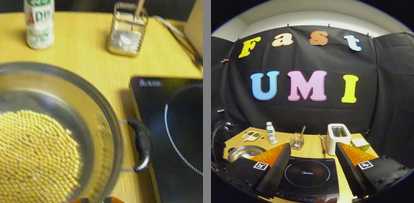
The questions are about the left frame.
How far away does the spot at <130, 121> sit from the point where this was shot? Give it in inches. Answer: 12.1in
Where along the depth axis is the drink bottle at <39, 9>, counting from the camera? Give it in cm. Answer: 39.6cm
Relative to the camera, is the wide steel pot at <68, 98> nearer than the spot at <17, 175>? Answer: Nope
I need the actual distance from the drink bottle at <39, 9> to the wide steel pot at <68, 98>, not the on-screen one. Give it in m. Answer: 0.236m
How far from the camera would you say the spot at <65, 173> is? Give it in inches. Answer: 10.5in
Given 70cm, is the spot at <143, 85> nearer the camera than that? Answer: Yep
